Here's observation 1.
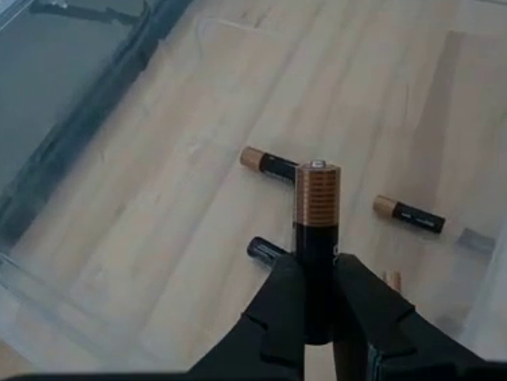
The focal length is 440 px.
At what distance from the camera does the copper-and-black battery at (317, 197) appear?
around 10 centimeters
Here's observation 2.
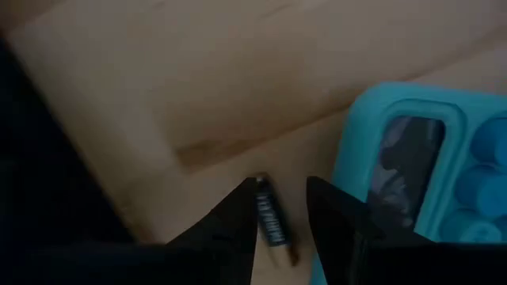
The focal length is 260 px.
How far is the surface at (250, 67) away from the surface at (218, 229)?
around 8 centimeters
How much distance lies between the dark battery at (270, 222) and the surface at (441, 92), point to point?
around 9 centimeters
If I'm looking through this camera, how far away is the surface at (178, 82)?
around 12 centimeters
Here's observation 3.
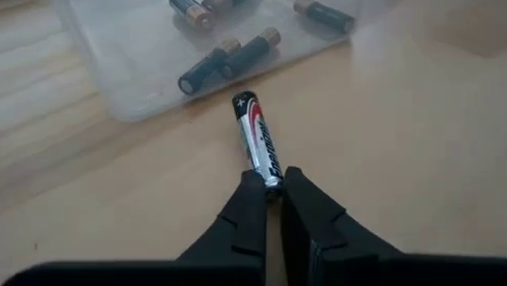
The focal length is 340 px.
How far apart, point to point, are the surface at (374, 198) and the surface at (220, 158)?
around 5 centimeters
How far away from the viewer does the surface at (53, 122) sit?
around 12 centimeters
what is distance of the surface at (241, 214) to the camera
around 8 centimeters
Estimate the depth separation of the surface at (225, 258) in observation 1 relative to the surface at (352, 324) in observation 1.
around 21 centimeters
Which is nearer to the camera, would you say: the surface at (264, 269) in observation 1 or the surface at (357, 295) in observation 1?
the surface at (357, 295) in observation 1
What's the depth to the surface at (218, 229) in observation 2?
around 6 centimeters
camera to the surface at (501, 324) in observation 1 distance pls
around 10 centimeters
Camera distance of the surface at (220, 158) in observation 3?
around 11 centimeters
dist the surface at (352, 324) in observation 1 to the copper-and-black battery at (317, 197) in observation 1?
around 3 centimeters
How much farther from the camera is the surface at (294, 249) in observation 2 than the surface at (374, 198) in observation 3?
5 centimeters
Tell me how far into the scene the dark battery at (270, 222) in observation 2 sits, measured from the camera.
around 13 centimeters
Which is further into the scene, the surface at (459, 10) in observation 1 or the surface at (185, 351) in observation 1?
the surface at (459, 10) in observation 1
